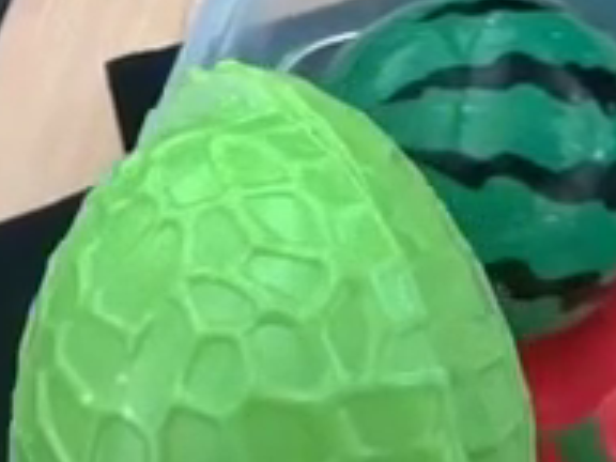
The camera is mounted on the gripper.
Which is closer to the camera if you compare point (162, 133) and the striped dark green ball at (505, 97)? Point (162, 133).
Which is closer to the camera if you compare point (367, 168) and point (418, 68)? Point (367, 168).
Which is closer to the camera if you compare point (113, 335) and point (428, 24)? Point (113, 335).
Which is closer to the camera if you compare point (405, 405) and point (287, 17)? Point (405, 405).
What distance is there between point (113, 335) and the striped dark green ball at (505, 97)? Approximately 9.3 centimetres.
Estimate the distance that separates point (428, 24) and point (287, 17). Approximately 2.7 centimetres.
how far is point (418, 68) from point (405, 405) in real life Approximately 9.1 centimetres.
